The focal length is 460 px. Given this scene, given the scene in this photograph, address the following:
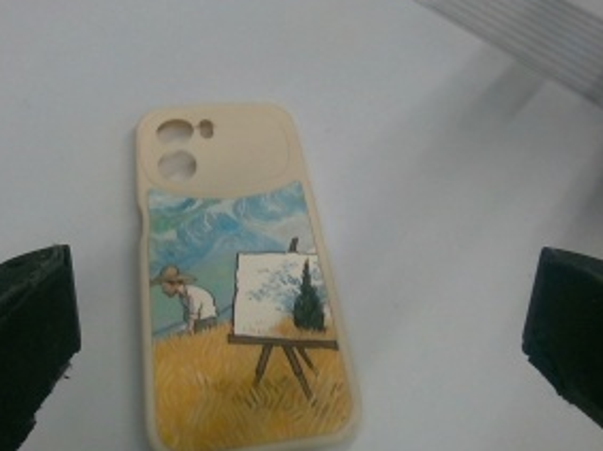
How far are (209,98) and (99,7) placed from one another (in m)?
0.102

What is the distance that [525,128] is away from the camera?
0.291 m

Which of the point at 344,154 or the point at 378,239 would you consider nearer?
the point at 378,239

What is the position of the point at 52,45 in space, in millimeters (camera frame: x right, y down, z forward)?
(-145, -105, 256)

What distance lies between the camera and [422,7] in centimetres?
33.7

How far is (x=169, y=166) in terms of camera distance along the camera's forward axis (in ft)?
0.721

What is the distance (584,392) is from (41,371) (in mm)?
88

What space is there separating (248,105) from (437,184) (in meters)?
0.110

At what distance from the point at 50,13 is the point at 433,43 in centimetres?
24.6

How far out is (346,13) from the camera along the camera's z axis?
0.319 metres

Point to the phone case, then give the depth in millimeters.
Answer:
(243, 286), 190 millimeters

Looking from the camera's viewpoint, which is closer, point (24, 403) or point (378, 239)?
point (24, 403)

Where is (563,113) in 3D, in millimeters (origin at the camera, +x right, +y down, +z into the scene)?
(163, -70, 304)

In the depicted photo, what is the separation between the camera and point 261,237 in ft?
0.669

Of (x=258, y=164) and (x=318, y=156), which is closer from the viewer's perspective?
(x=258, y=164)

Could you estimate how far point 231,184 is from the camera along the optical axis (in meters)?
0.216

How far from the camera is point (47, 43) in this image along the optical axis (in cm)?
25.7

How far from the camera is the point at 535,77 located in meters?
0.319
